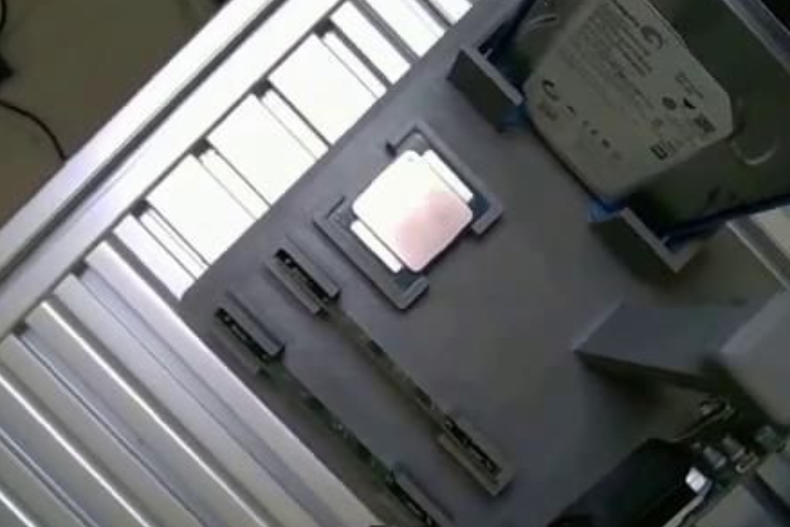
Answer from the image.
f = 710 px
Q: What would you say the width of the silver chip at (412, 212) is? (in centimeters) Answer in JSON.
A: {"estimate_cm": 4.2}
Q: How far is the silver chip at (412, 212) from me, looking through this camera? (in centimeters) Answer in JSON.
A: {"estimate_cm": 30.9}
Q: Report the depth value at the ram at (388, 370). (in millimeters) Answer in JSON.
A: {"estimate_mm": 321}
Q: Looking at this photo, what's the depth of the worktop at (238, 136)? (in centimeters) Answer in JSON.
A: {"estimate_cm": 32.9}
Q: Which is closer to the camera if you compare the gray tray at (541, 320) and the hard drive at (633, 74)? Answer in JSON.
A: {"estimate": "hard drive"}
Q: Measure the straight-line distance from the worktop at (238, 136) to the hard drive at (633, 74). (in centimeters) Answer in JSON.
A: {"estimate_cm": 17.5}
